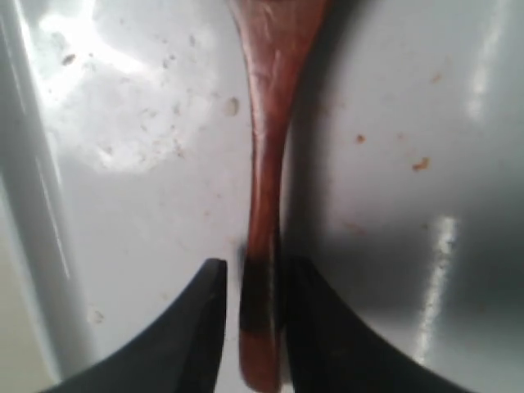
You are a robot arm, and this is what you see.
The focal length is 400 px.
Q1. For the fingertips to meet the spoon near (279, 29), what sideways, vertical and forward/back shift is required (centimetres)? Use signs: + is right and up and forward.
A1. (0.4, 7.2, -0.9)

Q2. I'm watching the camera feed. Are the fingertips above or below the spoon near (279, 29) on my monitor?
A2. below

